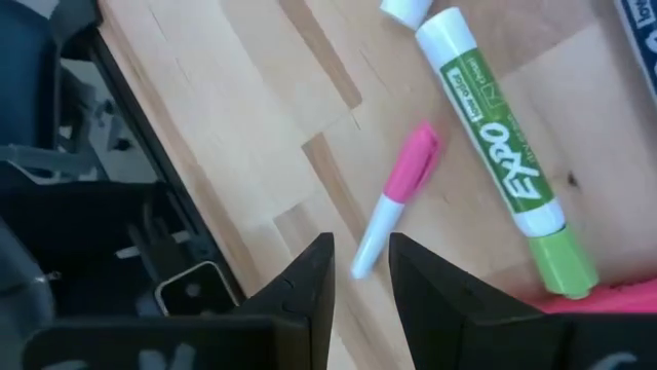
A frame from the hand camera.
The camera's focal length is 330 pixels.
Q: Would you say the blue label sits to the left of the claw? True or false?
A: false
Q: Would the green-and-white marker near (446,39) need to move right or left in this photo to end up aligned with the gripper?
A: left
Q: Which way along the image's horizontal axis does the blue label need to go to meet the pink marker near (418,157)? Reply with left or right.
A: left
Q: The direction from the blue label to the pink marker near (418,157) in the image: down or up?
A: down
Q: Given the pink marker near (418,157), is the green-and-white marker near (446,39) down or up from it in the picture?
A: up
